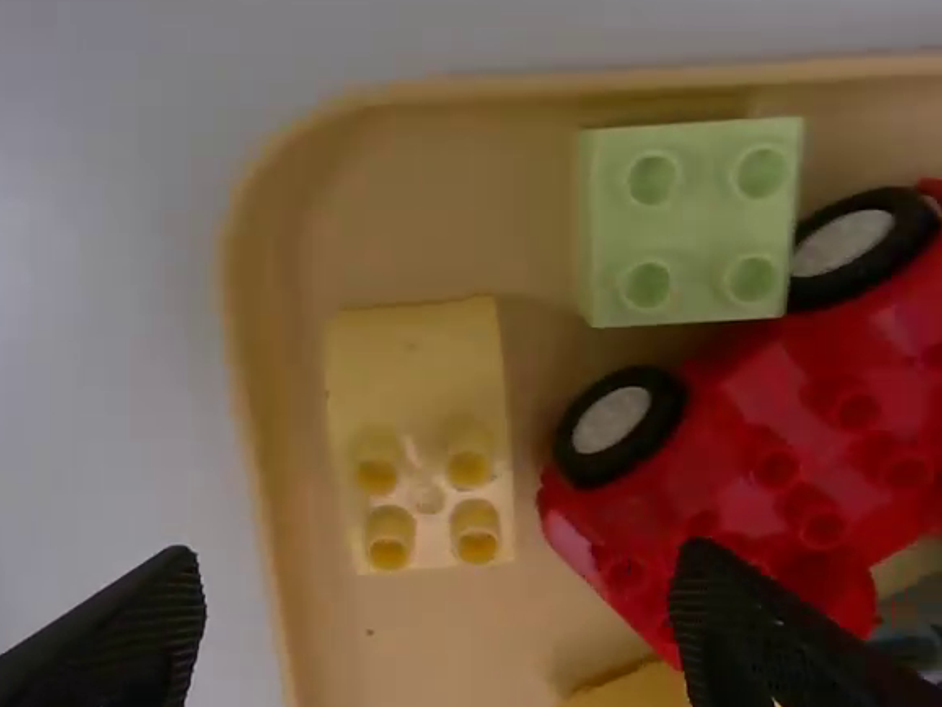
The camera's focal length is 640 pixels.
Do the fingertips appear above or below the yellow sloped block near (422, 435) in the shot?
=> Below
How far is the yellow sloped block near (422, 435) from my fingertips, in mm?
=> About 25mm
